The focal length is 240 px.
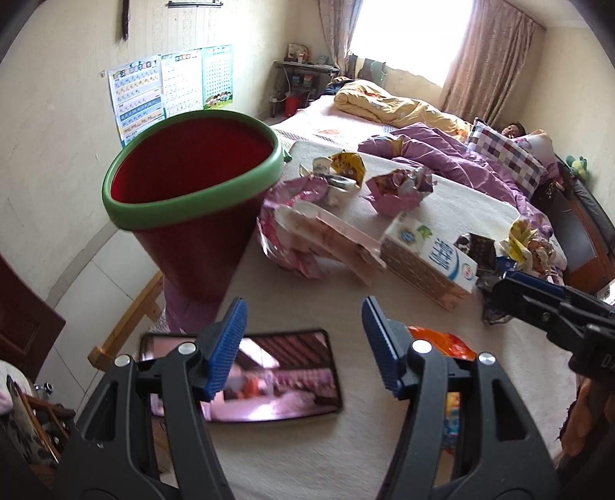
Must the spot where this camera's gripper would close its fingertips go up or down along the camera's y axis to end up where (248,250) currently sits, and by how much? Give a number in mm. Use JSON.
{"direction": "up", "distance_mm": 25}

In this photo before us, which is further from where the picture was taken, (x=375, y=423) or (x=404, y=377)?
(x=375, y=423)

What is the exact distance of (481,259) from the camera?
225mm

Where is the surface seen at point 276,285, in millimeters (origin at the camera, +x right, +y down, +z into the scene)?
(-26, 39, 204)

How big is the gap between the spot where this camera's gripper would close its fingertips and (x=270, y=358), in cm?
6.0

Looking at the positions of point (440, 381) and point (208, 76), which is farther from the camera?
point (208, 76)

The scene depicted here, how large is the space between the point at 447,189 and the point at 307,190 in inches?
10.96

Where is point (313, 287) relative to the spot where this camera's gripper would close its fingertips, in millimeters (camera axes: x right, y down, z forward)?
(6, 6, 76)

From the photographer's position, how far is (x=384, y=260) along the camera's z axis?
0.222m

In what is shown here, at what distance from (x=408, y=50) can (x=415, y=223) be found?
2763mm

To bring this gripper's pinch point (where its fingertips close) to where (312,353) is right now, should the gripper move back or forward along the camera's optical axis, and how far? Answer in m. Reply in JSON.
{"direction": "forward", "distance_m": 0.029}

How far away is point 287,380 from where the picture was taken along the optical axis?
0.143 metres

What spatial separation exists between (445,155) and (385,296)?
0.815 meters

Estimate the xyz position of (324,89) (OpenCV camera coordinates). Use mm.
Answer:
(209, -1776, 2357)

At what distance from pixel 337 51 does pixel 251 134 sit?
8.614ft

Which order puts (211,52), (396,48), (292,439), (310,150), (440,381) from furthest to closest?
(396,48)
(211,52)
(310,150)
(292,439)
(440,381)

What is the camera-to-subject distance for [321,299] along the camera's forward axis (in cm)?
19.9

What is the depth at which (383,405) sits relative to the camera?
14.1 centimetres

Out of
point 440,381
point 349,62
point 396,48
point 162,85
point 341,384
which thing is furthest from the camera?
point 349,62

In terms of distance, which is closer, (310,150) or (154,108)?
(310,150)

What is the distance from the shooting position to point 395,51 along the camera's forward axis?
1.834 m

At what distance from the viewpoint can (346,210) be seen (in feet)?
0.911

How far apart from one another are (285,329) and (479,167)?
1.246 meters

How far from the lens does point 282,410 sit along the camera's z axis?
12.8cm

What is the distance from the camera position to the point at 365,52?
1.960 meters

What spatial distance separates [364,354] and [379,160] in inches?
12.79

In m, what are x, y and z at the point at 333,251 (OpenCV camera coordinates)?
(0.023, 0.008, 0.203)
